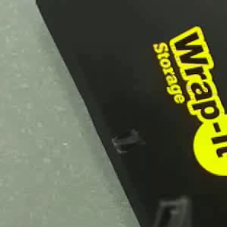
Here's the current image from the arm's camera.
1. What distance separates the spot at (164, 46) from the camera?
419 millimeters.
2. What distance separates the spot at (18, 99) from the camera?
542 millimeters.
3. What distance separates the spot at (64, 191) from the camera?
561 millimeters.
4. What distance separates the spot at (105, 129) from the camera?
444 millimeters.
